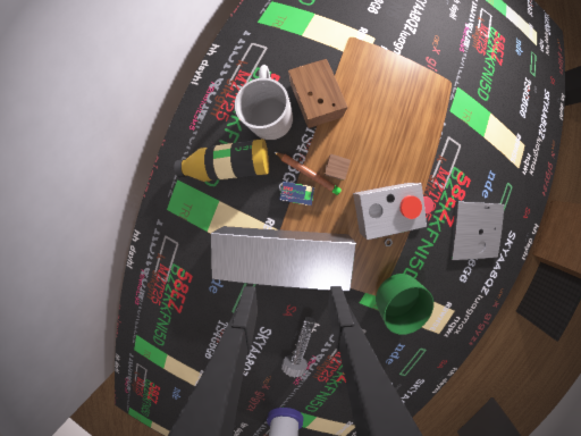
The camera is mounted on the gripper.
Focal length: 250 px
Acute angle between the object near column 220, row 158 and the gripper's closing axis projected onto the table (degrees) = 4
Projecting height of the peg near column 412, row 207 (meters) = 0.009
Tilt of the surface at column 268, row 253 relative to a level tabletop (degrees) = 0
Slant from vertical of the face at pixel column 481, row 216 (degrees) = 90
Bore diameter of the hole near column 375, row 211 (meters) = 0.022
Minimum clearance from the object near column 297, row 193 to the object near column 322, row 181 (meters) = 0.008
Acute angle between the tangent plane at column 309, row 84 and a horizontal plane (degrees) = 0
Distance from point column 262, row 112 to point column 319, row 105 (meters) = 0.107
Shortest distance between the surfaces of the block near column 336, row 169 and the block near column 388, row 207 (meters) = 0.028
